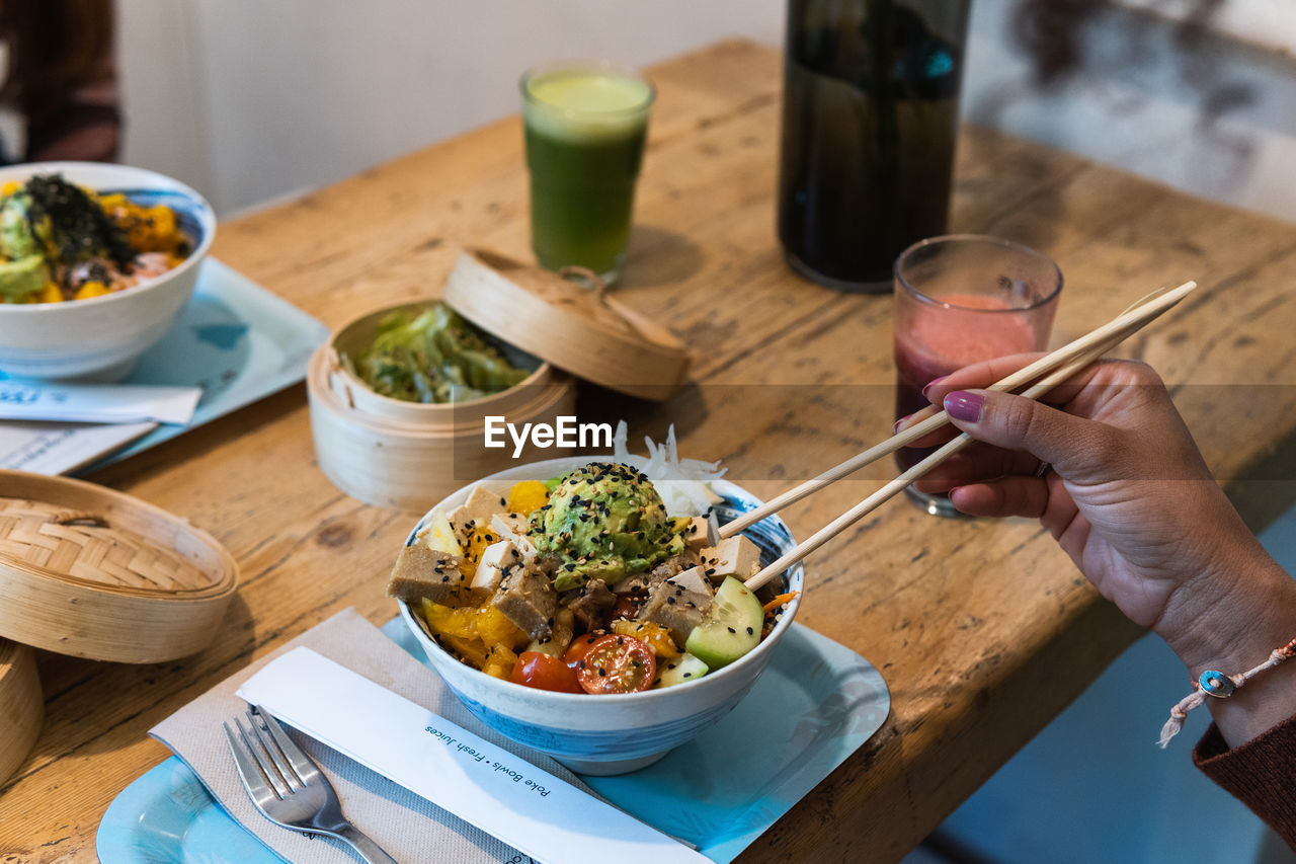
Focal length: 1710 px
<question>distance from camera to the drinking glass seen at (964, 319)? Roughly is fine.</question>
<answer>~79 cm</answer>
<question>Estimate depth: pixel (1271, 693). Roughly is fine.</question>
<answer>~71 cm</answer>
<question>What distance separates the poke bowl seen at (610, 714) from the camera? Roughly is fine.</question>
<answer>~60 cm</answer>
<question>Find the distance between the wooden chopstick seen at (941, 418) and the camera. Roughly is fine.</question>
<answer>~69 cm</answer>
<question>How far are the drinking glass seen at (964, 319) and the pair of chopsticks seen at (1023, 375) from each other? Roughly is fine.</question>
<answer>~10 cm</answer>
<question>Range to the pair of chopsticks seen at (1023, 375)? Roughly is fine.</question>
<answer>~69 cm</answer>
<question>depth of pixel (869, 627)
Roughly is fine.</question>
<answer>~76 cm</answer>
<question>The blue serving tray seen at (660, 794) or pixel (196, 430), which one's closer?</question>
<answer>the blue serving tray seen at (660, 794)</answer>
